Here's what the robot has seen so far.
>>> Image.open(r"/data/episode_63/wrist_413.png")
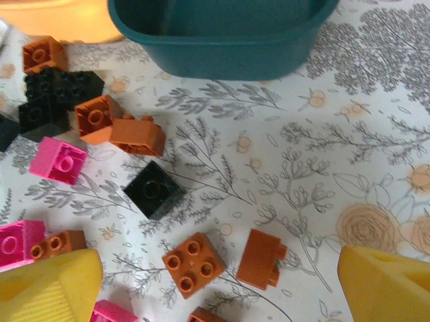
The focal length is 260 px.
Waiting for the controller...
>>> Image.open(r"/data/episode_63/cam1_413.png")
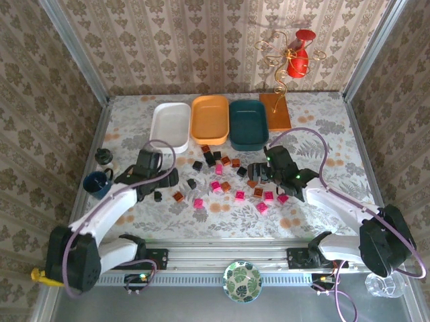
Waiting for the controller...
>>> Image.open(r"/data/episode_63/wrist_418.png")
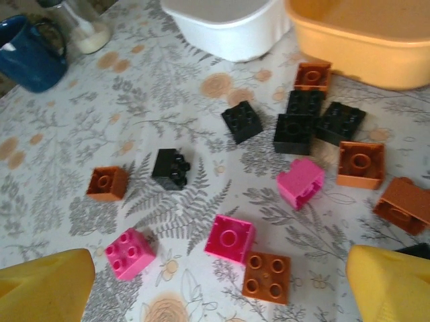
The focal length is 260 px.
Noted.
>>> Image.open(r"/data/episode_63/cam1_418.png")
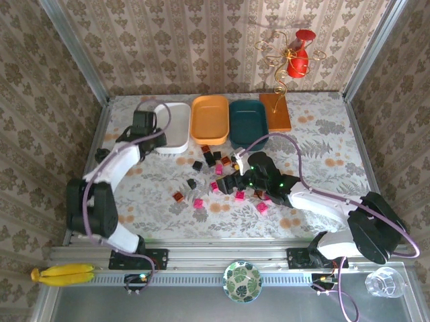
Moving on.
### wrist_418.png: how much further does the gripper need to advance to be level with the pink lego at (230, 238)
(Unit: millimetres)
90

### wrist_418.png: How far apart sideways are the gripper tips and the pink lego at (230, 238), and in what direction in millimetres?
right 10

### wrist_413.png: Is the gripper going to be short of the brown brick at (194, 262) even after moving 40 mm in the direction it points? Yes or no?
Yes

